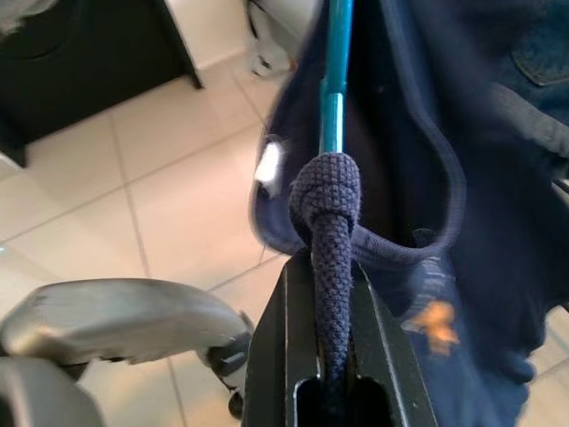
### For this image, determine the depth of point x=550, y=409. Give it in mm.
701 mm

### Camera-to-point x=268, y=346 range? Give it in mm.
68 mm

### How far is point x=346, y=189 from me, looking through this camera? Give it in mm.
80 mm

